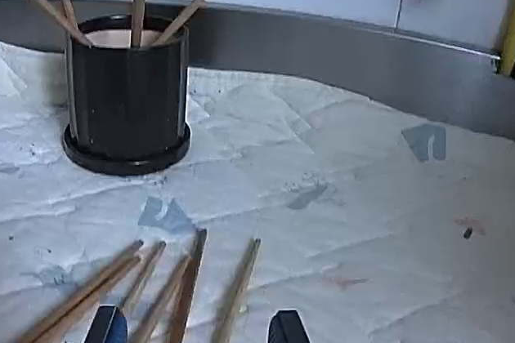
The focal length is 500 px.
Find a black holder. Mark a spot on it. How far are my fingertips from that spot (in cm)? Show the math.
Where the fingertips would meet: pixel (198, 326), depth ≈ 12.9 cm
Black holder: pixel (125, 127), depth ≈ 40.1 cm
Forward = object depth − fingertip depth = 40.1 − 12.9 = 27.2 cm
Right of the fingertips ≈ -5.7 cm
Down from the fingertips ≈ -8.6 cm
Total distance = √(forward² + right² + down²) = √(27.2² + (-5.7)² + (-8.6)²) = 29.1 cm
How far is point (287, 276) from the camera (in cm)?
32.3
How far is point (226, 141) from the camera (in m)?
0.470
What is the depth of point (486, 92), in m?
0.439
